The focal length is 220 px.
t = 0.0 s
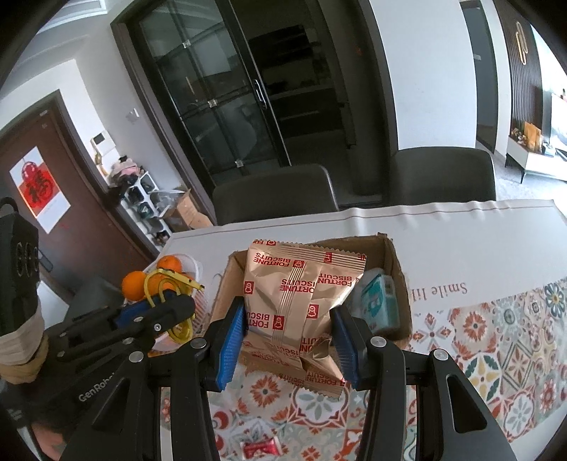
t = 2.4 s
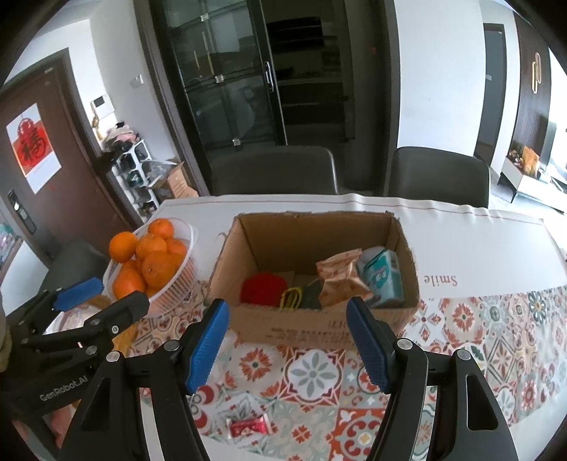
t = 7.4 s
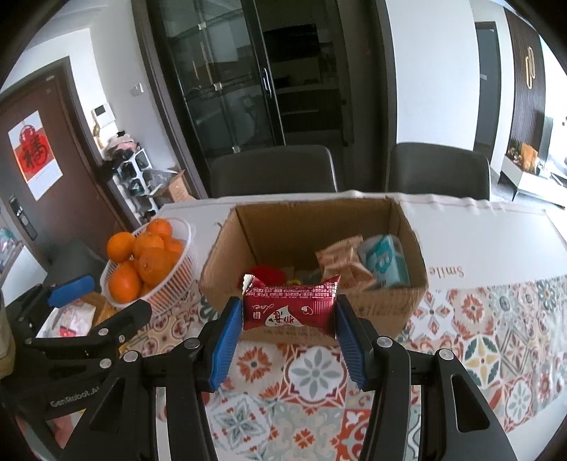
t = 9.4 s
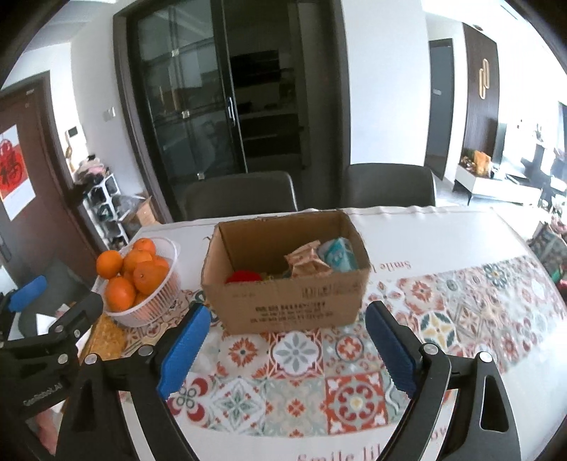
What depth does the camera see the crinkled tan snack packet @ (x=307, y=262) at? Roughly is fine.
334 millimetres
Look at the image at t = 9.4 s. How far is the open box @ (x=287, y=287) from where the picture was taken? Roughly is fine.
284 millimetres
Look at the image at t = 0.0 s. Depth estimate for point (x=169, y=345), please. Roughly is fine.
385 millimetres
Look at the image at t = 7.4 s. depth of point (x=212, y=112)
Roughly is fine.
1289 millimetres
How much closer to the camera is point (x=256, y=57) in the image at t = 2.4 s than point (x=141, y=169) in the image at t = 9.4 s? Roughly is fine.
401 millimetres
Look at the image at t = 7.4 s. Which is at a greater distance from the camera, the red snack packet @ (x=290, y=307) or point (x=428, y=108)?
point (x=428, y=108)
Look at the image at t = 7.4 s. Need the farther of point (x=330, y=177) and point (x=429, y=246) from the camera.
point (x=330, y=177)
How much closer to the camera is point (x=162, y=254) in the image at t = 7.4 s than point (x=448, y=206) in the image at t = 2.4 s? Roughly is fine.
133 millimetres
